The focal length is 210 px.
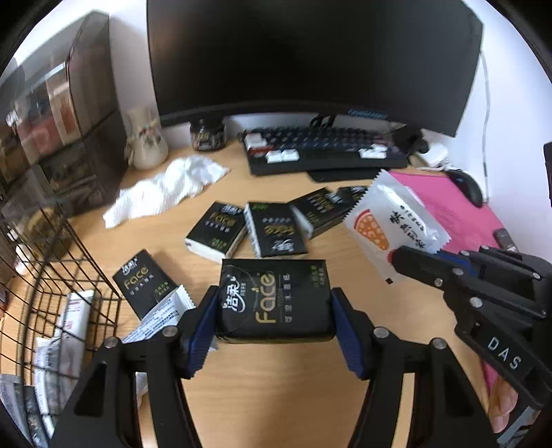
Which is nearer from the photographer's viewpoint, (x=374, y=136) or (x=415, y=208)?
(x=415, y=208)

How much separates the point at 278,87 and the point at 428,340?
318mm

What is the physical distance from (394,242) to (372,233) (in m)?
0.018

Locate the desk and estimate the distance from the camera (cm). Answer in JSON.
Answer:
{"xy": [276, 396], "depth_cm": 12.7}

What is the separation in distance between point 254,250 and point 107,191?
256 mm

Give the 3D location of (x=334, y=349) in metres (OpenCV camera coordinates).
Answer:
(0.052, 0.097, 0.153)

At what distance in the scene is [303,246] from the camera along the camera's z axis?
19.7cm

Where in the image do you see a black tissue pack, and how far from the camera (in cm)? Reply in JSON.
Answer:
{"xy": [274, 298], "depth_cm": 10.6}

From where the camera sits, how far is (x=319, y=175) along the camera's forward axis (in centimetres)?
30.5

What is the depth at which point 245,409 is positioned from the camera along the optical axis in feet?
0.388

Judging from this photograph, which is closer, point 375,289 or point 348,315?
point 348,315

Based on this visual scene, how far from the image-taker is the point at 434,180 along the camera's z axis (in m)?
0.336

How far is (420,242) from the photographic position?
11.2 cm

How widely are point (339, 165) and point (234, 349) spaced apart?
0.294 m

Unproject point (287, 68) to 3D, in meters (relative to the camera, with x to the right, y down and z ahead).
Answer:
(0.016, -0.185, 0.182)

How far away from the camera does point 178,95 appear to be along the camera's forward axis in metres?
0.177

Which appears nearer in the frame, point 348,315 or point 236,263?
point 348,315

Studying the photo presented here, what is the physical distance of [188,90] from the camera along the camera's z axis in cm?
17.6

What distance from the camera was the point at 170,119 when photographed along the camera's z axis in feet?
0.639
